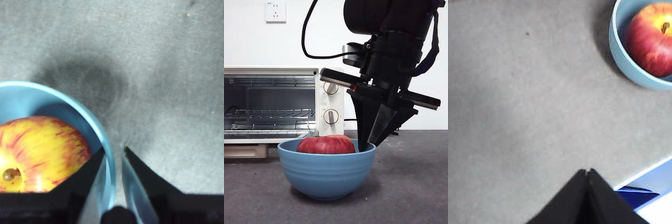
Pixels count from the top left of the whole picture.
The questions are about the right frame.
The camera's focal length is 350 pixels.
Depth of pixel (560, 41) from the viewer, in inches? 15.1 in
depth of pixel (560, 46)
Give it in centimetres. 38.1 cm
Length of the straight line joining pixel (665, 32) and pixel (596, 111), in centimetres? 10.4 cm
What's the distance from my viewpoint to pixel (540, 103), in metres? 0.357 m
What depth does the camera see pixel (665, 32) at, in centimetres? 33.8 cm
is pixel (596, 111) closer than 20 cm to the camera no
